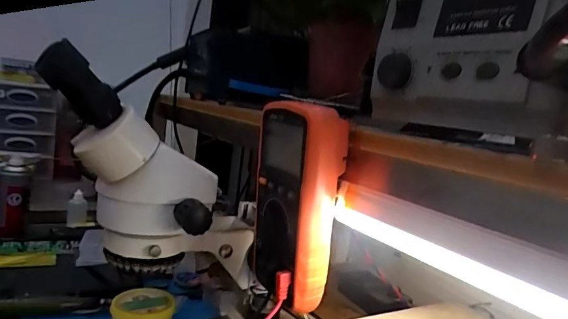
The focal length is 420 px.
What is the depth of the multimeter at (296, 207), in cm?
38.8
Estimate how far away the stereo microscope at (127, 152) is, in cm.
45.2
